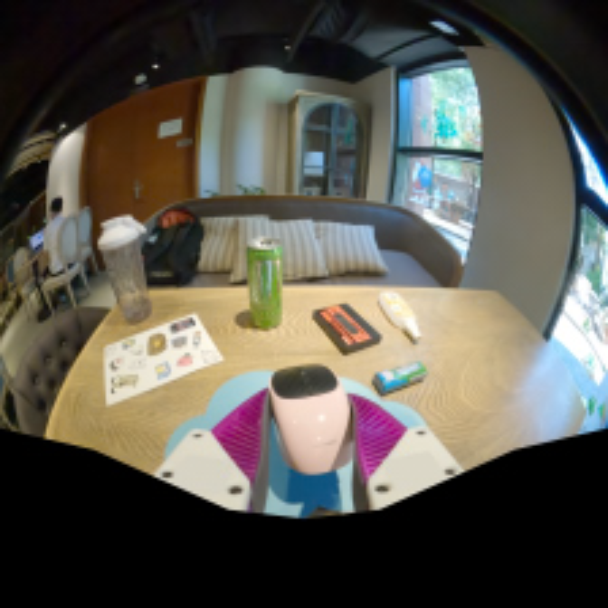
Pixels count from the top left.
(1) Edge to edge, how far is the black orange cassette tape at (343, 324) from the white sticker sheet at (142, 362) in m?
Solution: roughly 0.182 m
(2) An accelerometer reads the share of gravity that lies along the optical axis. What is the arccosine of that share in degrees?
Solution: roughly 58 degrees
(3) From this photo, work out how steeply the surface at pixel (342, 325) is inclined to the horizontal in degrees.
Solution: roughly 1 degree
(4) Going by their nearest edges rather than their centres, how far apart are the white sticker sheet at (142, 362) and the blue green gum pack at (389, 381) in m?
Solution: roughly 0.233 m
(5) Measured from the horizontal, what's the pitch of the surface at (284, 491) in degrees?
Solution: roughly 2 degrees
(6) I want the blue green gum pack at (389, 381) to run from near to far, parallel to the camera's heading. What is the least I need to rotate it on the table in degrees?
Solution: roughly 74 degrees
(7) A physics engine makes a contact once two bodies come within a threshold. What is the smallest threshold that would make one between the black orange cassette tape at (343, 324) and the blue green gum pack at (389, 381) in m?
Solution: roughly 0.065 m
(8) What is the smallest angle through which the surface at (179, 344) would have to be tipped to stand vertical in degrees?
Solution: roughly 90 degrees
